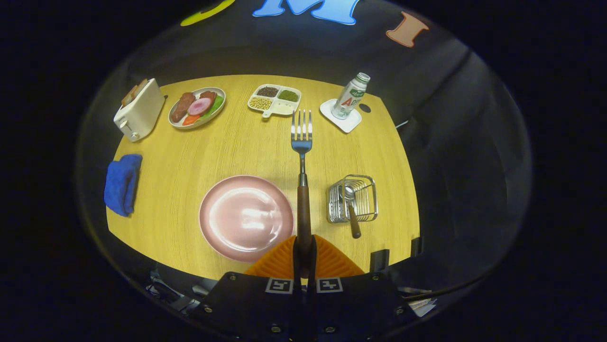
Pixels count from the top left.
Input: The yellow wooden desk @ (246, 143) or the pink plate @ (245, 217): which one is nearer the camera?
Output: the pink plate
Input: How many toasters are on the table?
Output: One toaster.
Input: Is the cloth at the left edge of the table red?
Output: No, the cloth at the left edge of the table is blue.
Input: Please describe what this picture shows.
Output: A gripper with orange fingers holds a fork over a wooden table set with a pink plate, a toaster, dishes of food, a wire basket, a blue cloth and a drink container.
